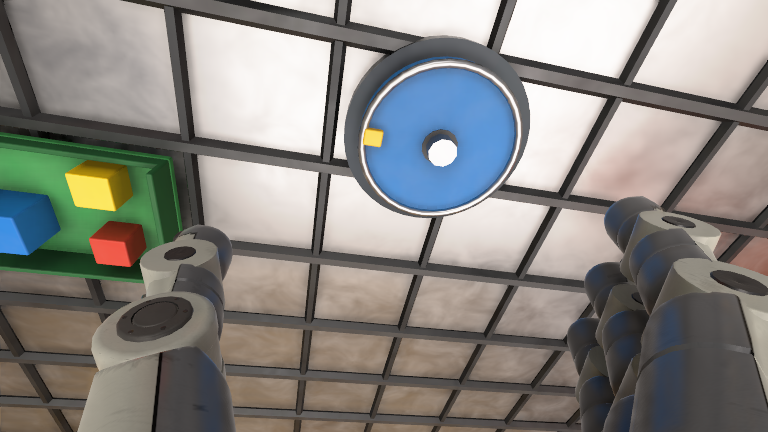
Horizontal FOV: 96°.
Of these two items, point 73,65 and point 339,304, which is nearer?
point 73,65

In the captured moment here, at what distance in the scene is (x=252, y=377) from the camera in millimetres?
594

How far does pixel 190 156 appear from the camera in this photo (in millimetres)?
359

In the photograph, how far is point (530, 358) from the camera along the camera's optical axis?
0.603m

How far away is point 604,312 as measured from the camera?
13.0 cm

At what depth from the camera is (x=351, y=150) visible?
35.5 centimetres

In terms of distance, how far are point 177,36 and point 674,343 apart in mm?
375

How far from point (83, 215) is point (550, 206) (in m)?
0.526

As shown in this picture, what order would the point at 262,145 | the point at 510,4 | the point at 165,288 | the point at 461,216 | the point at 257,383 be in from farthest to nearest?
the point at 257,383 > the point at 461,216 > the point at 262,145 > the point at 510,4 > the point at 165,288

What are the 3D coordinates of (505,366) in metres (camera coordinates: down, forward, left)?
(0.267, 0.613, -0.215)

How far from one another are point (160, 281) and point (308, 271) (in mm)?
352

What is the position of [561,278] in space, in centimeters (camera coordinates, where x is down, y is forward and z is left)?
(8.9, 49.4, -25.4)

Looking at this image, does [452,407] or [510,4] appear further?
[452,407]

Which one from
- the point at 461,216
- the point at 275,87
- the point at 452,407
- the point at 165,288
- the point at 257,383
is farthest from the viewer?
the point at 452,407

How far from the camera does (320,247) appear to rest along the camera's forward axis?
435 millimetres

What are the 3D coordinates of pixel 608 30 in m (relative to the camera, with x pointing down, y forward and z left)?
(-0.173, 0.321, -0.209)

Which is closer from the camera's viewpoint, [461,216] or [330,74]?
[330,74]

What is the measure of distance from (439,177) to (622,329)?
10.25 inches

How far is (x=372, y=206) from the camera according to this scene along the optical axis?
415mm

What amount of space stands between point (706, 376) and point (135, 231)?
444 mm

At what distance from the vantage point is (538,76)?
0.329 meters

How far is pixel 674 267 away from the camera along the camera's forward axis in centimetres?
8.1

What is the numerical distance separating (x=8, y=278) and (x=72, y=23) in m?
0.363
